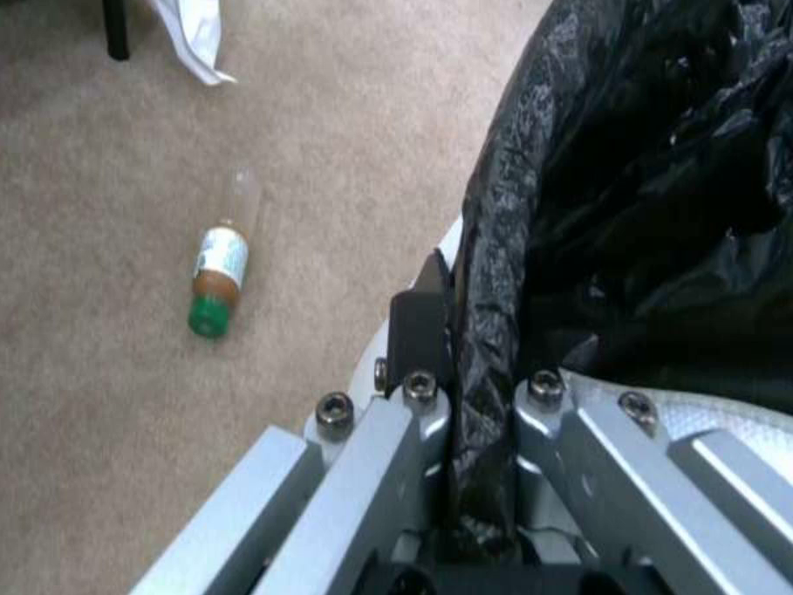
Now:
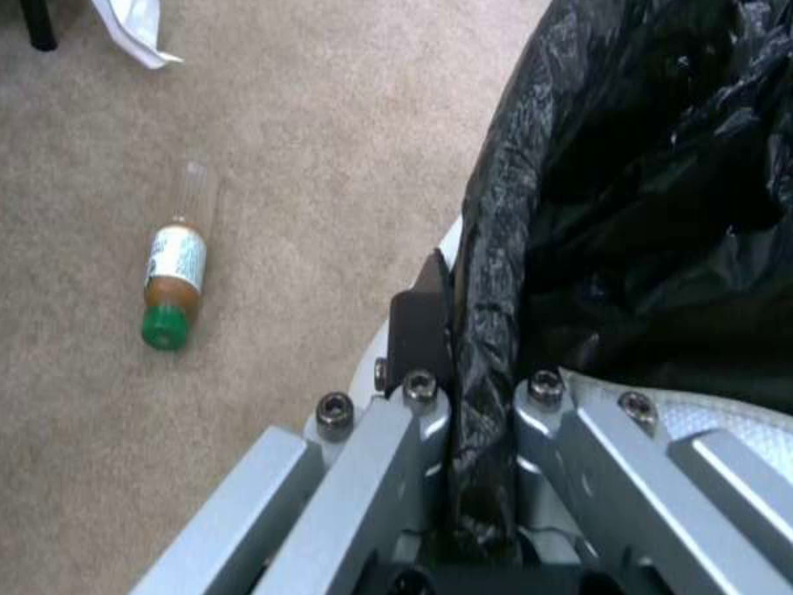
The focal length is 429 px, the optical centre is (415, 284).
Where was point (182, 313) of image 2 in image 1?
[225, 305]
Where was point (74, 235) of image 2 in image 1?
[134, 225]
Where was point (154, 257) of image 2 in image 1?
[204, 253]
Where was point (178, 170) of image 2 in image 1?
[226, 178]
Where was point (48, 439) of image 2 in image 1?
[102, 401]
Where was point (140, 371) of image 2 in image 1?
[183, 353]
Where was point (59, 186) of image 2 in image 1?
[124, 180]
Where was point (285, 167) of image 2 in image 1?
[320, 187]
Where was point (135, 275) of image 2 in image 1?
[184, 267]
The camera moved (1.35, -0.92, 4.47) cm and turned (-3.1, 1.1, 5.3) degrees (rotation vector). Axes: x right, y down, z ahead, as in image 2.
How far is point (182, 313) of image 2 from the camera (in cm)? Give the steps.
Match in image 1: (225, 305)
Lens distortion: small
Corrected for the turn = (225, 305) rotated by (3.1, -1.1, -5.3) degrees = (217, 300)
Shift in x = 217 - 182 = 35 px
Pixels from centre = 217 - 415 = -198 px
Depth = (focal length * move right - pixels from centre * move ahead) / shift = (429 * 1.35 - (-198) * 4.47) / 35 = (579.15 - (-885.06)) / 35 = 1464.21 / 35 = 41.8 cm
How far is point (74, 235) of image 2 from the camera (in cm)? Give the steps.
Match in image 1: (134, 225)
Lens distortion: small, but non-square pixels can throw off triangulation
Depth by eye ≈ 44.2 cm
